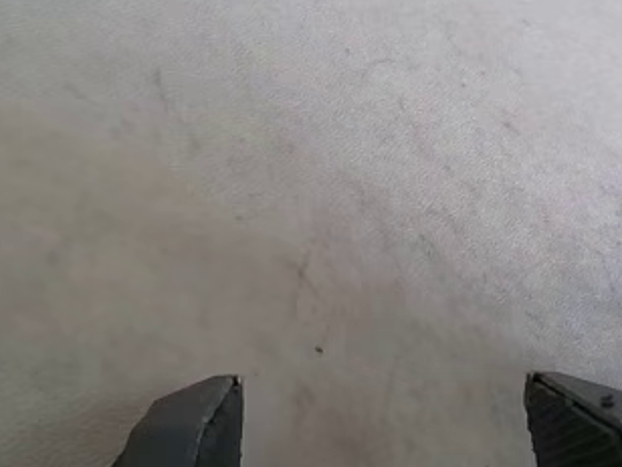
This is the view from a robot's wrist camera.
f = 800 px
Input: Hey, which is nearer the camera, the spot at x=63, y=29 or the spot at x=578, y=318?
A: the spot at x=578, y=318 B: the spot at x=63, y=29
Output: B
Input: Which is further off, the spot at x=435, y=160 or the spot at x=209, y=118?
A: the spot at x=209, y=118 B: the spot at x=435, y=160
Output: B
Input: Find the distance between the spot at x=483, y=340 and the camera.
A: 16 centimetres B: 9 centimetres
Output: A
